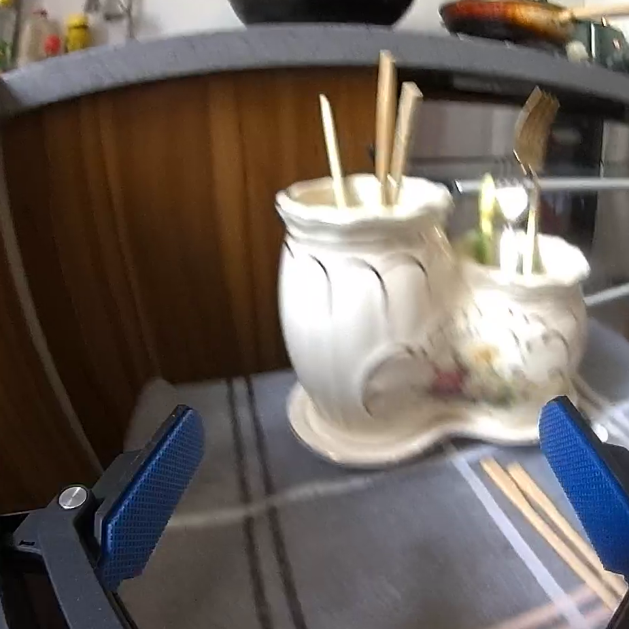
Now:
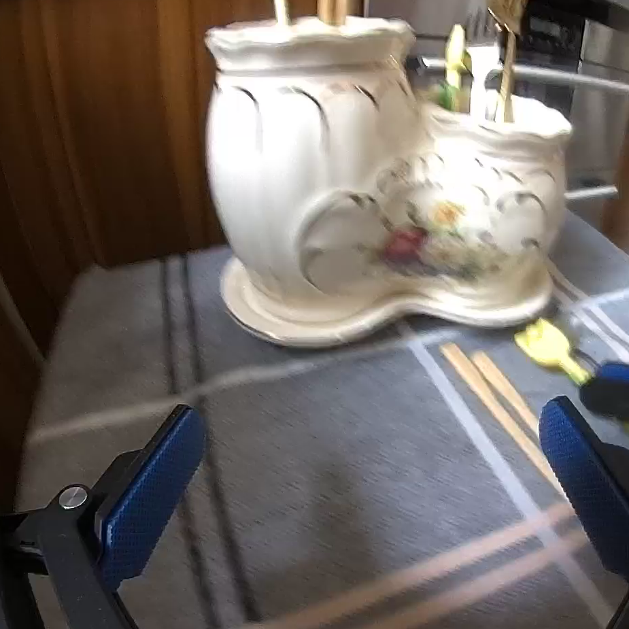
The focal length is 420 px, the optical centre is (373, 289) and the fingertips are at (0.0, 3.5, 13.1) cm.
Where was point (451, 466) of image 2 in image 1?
[490, 561]
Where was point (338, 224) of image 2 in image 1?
[395, 370]
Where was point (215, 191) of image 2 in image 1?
[288, 340]
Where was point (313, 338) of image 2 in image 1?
[371, 459]
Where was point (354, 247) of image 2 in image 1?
[407, 386]
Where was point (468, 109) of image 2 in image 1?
[500, 262]
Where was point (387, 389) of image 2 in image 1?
[435, 500]
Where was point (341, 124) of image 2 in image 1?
[397, 290]
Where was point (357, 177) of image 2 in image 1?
[410, 331]
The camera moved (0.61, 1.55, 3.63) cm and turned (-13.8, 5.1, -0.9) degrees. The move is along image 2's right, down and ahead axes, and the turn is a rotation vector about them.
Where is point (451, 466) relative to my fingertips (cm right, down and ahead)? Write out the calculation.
In image 1: (490, 561)
Lens distortion: too large to triangulate
Depth by eye: about 16.4 cm
Right of the camera: about 3.3 cm
Down from the camera: about 7.5 cm
From the fingertips = (right, down, depth) - fingertips = (3.3, 7.5, 16.4) - (0.0, 3.5, 13.1) = (3.3, 4.0, 3.3) cm
Between the fingers? no
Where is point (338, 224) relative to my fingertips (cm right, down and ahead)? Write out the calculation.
In image 1: (395, 370)
Lens distortion: small
With the camera's turn undone = (395, 370) rotated by (13.8, -5.1, 0.9) degrees = (357, 268)
Disparity in y = 268 - 224 = 44 px
Pixels from centre = 268 - 289 = -21 px
Depth = (focal length * move down - pixels from centre * move ahead) / disparity = (420 * 1.55 - (-21) * 3.63) / 44 = (651 - (-76.23)) / 44 = 727.23 / 44 = 16.5 cm
Right of the camera = (x - centre x) * depth / focal length = (338 - 373) * 16.5 / 420 = -1.4 cm
Down from the camera = (y - centre y) * depth / focal length = (224 - 289) * 16.5 / 420 = -2.6 cm
From the fingertips = (right, down, depth) - fingertips = (-1.4, -2.6, 16.5) - (0.0, 3.5, 13.1) = (-1.4, -6.1, 3.4) cm
Between the fingers? no
